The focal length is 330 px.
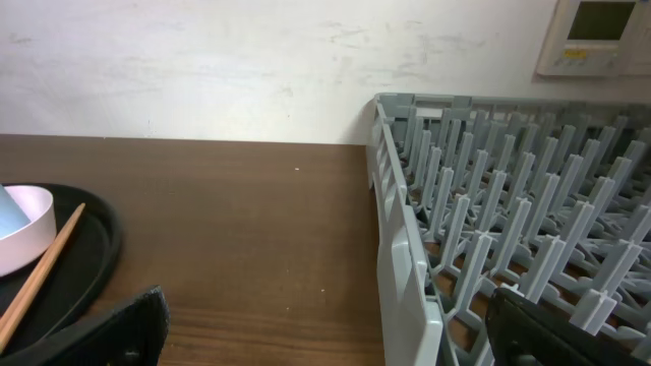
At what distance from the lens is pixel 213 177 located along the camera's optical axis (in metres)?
0.510

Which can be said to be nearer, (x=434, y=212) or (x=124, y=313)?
(x=124, y=313)

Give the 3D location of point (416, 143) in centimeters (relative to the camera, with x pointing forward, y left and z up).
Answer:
(53.2, -15.1, 6.1)

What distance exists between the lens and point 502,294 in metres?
0.088

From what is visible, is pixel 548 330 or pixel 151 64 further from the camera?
pixel 151 64

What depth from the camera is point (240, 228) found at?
15.75 inches

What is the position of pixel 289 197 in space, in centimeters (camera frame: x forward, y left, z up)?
(46.4, 4.6, -2.2)

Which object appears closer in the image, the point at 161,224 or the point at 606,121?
the point at 161,224

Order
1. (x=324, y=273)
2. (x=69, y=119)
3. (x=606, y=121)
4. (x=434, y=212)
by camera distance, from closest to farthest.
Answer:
(x=324, y=273), (x=434, y=212), (x=606, y=121), (x=69, y=119)

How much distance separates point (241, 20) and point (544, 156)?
0.489 metres

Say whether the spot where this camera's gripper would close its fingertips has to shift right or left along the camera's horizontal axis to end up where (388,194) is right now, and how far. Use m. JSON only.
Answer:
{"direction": "right", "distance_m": 0.062}

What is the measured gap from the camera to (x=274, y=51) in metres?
0.551

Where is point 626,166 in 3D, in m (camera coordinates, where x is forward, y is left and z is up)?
(0.363, -0.337, 0.017)

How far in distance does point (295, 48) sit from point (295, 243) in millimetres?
338

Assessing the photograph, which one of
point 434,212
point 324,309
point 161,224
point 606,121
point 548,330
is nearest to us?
point 548,330

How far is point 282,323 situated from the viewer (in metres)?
0.283

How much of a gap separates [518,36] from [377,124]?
27.6cm

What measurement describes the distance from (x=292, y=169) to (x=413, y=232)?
1.089 feet

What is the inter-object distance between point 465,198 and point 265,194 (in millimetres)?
277

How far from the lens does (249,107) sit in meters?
0.601

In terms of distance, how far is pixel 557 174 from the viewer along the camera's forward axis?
481 mm

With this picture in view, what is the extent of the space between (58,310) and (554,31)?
71.7 cm

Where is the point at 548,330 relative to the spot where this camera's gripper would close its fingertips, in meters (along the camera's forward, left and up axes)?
(-0.025, -0.049, 0.003)

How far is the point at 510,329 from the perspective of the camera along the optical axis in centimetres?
8.4

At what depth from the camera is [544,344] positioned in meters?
0.071

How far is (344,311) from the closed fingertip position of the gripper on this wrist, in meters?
0.217

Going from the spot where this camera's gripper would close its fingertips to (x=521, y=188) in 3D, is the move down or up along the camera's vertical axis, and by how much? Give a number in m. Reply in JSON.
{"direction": "up", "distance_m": 0.026}
